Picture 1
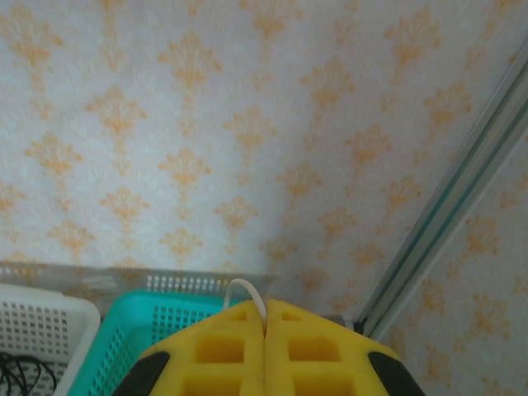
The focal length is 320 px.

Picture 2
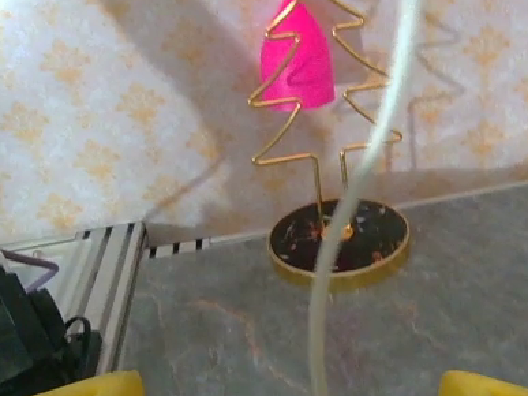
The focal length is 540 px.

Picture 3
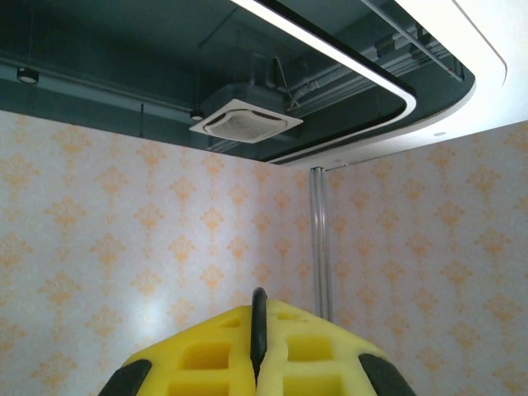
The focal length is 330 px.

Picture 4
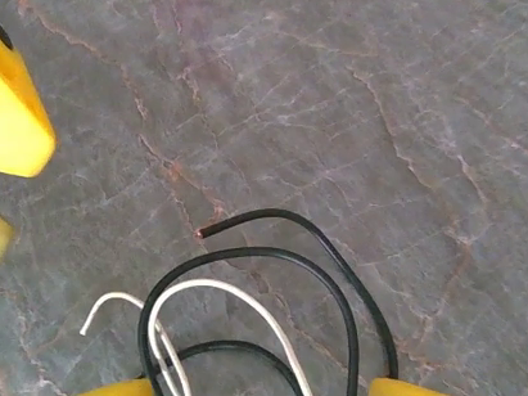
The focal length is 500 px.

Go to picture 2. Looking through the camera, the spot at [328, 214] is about 61.9 cm away.
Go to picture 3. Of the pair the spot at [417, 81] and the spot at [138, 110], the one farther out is the spot at [138, 110].
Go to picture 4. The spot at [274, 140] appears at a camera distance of 22.7 cm.
